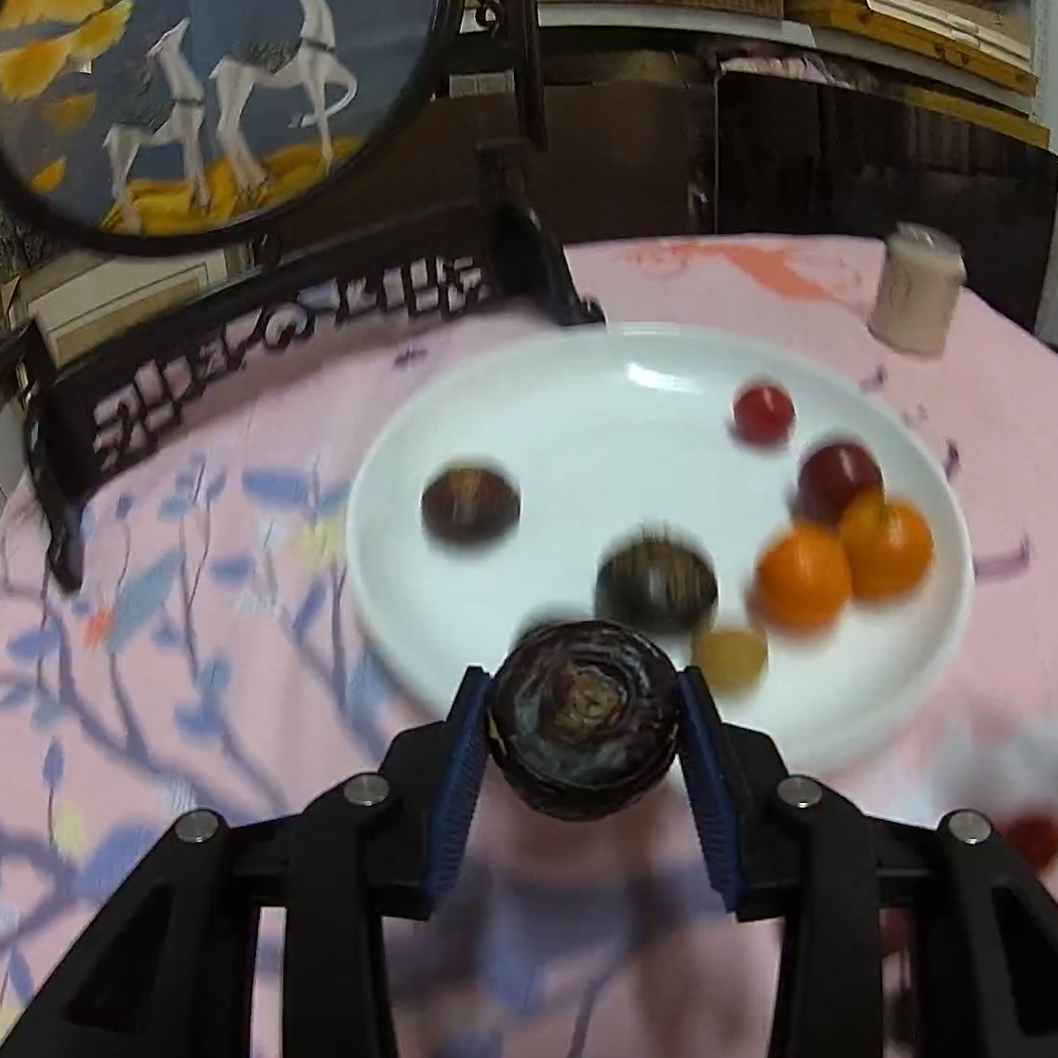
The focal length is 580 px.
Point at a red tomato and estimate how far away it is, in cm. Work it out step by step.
Position in the image: (761, 411)
Edges: (764, 382), (764, 445)
Size in the image = 445 - 382 = 63 px
Physical size: about 3.1 cm
Depth = focal length * physical size / size in the image = 580 * 3.1 / 63 = 28.5 cm
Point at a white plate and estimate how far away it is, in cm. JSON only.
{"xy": [609, 433], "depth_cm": 29.1}
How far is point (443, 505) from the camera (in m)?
0.227
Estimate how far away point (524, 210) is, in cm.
35.5
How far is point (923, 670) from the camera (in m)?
0.160
